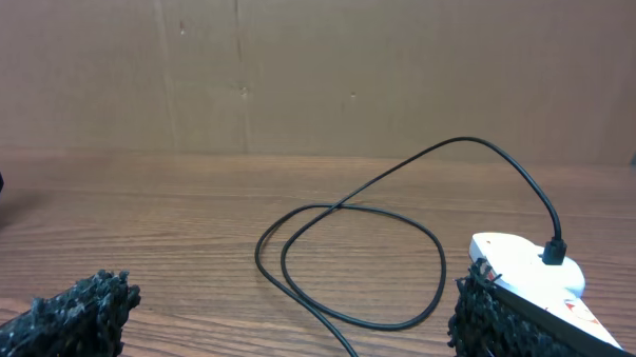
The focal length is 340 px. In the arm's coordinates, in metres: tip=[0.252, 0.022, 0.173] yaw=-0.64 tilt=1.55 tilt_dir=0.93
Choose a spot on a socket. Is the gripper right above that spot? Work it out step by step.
Socket: at (526, 268)
Going straight down, the gripper lands: below the picture
Offset right in the picture ≈ 0.189 m
Offset up in the picture ≈ 0.150 m
Picture right, in the arm's axes = (cos(yaw), sin(yaw)) = (cos(-0.64), sin(-0.64)) = (0.802, -0.597)
Picture up, in the arm's axes = (-sin(yaw), cos(yaw)) = (0.597, 0.802)
Move = offset right × picture right + offset up × picture up = 0.189 × (0.802, -0.597) + 0.150 × (0.597, 0.802) = (0.241, 0.007) m
Target = tip + move = (0.252, 0.022) + (0.241, 0.007) = (0.493, 0.029) m
Length of the move = √(0.241² + 0.007²) = 0.241 m
Lined up (within 0.02 m)? 0.241 ≥ 0.02, so no
